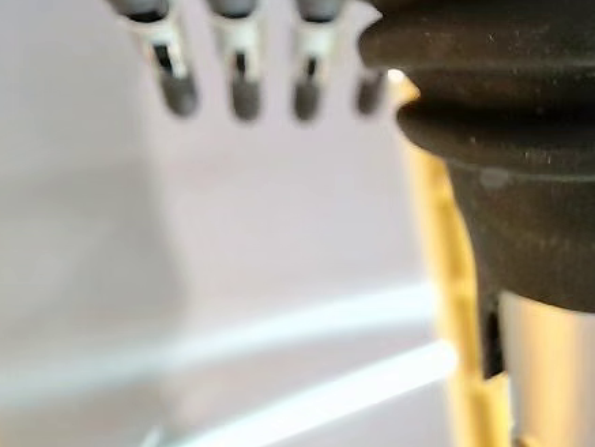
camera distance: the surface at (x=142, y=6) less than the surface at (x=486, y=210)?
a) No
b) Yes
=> a
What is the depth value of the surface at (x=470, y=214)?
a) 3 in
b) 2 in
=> a
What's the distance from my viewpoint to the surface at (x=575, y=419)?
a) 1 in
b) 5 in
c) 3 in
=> c
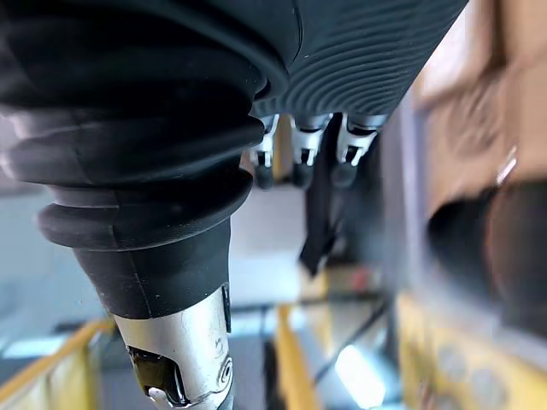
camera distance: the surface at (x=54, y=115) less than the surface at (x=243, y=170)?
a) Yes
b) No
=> a
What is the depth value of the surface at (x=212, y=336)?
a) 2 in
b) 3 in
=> b
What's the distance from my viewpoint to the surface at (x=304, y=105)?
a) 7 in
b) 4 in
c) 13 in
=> b
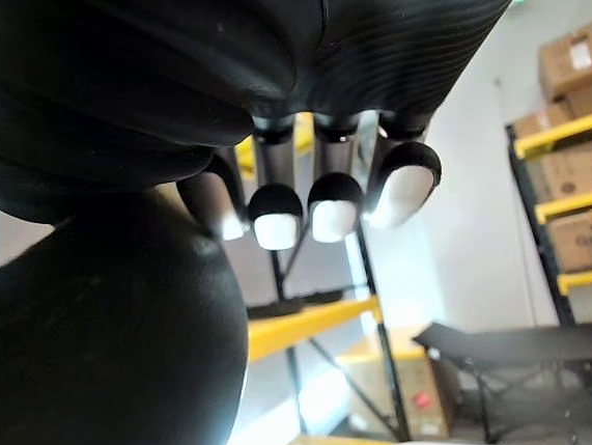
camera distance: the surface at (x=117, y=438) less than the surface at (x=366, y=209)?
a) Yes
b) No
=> a
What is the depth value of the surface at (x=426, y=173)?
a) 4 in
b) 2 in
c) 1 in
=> a
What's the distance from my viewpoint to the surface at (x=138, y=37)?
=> 2 in
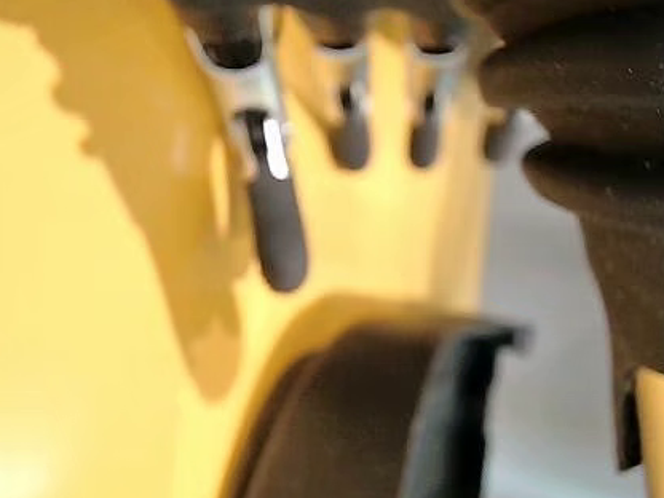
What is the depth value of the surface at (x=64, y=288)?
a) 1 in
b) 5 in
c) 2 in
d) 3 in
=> d
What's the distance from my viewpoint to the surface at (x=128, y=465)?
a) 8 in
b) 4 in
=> b
